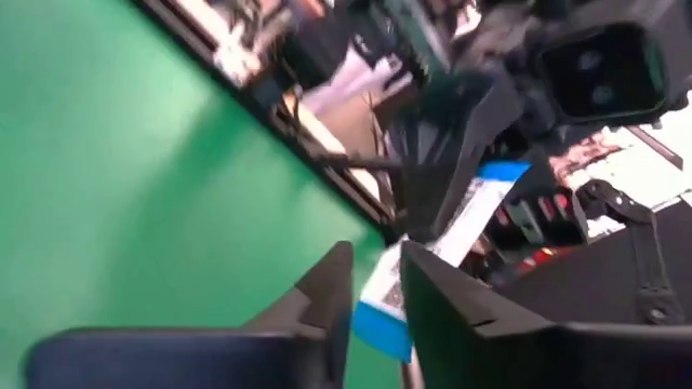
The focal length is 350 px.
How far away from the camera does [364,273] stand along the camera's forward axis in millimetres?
564

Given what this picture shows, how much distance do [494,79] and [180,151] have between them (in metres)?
0.33

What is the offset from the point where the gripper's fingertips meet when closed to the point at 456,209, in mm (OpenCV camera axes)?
(36, -14, 39)

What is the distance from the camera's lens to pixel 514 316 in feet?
0.20

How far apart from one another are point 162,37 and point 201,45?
0.167 ft

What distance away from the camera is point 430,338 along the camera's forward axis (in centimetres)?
7.6

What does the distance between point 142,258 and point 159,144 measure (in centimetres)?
13.0

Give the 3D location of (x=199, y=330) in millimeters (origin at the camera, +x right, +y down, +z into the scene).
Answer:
(-15, 13, 35)

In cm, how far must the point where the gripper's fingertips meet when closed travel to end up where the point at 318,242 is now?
39.6

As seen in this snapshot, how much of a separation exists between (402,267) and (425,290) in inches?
0.65

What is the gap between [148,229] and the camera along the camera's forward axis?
11.63 inches

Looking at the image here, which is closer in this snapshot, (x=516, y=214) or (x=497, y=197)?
(x=497, y=197)

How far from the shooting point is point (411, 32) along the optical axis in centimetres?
17.1

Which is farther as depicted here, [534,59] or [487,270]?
[487,270]

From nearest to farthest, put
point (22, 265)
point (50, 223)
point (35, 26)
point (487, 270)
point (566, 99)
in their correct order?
point (566, 99) < point (22, 265) < point (50, 223) < point (35, 26) < point (487, 270)

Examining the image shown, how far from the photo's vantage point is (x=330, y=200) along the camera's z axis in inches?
23.41

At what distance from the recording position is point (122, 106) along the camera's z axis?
0.34m

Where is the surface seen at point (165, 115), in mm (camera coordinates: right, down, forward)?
(-200, -91, 383)

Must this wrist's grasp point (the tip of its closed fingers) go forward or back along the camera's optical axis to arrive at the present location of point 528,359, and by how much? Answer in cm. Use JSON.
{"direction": "back", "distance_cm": 6.7}

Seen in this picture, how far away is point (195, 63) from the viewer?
0.48 meters

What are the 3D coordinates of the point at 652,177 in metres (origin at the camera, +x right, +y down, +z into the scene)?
(2.117, -0.138, 2.411)

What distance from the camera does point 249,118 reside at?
1.710 ft

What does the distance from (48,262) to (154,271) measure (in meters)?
0.07

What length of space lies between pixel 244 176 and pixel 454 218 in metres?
0.34

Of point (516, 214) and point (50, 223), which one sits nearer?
point (516, 214)

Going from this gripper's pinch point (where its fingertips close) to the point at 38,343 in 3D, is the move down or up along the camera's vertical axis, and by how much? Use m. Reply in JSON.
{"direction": "down", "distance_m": 0.066}

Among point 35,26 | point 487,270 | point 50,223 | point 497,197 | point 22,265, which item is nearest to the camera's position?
point 497,197
